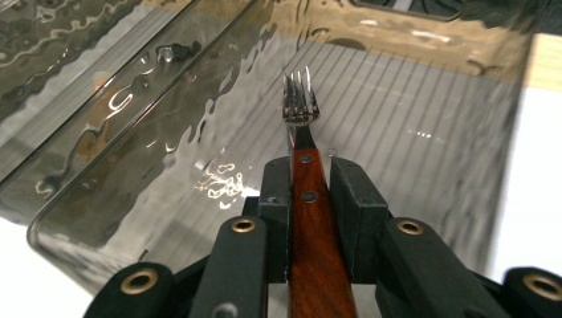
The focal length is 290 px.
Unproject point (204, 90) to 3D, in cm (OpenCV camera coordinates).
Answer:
(-4.6, -4.1, 17.4)

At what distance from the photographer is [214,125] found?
7.76 inches

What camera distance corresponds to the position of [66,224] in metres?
0.13

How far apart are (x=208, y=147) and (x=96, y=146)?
0.07m

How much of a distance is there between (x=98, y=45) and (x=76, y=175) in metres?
0.23

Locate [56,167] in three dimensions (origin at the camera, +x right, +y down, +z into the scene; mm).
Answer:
(-115, 4, 146)

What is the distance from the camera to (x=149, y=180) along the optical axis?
16.3cm

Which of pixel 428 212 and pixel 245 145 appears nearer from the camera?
pixel 428 212

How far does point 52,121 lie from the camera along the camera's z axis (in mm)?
256

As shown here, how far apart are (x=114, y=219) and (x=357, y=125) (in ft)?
0.55

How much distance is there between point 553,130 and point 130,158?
25.8cm

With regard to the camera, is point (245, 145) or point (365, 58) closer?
point (245, 145)

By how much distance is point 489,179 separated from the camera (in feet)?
0.37

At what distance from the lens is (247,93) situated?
21.9 centimetres

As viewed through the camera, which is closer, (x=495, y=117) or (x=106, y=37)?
(x=495, y=117)

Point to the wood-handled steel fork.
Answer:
(302,133)

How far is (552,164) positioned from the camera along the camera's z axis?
17.6cm

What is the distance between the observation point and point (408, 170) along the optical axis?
19.0 cm
